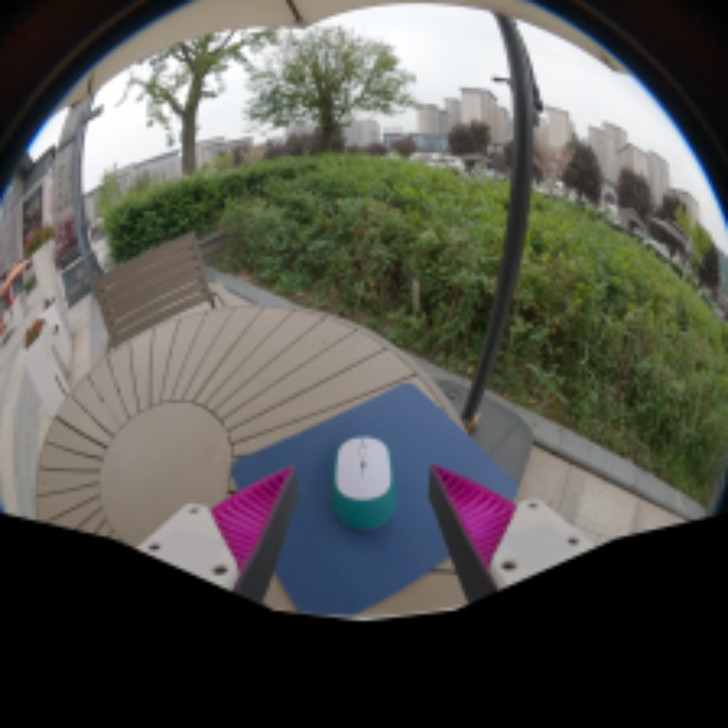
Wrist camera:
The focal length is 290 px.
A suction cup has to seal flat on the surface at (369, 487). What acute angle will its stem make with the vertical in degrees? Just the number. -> 8
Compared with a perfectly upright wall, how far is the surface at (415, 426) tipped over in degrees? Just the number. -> 87
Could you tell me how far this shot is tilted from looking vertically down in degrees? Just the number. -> 49
